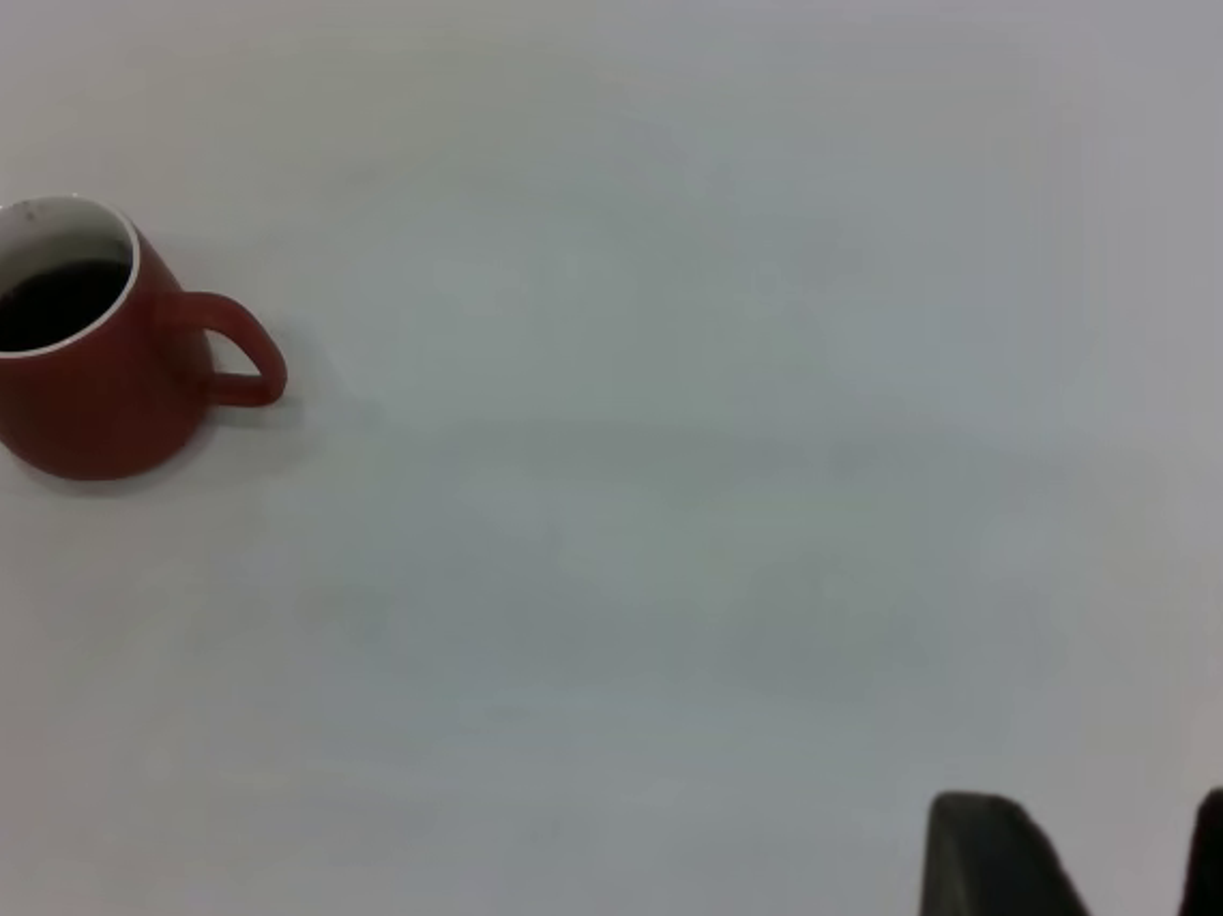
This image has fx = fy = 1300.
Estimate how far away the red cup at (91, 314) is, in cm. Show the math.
Real size ≈ 11.8 cm
Edges: (29, 200), (170, 458)
Size in pixels = √((170 - 29)² + (458 - 200)²) = 294 px
Distance from the camera = focal length × real size / size in pixels = 1300 × 11.8 / 294 = 52.2 cm
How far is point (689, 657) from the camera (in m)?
0.530
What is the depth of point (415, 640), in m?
0.534
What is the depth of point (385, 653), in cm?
53.1
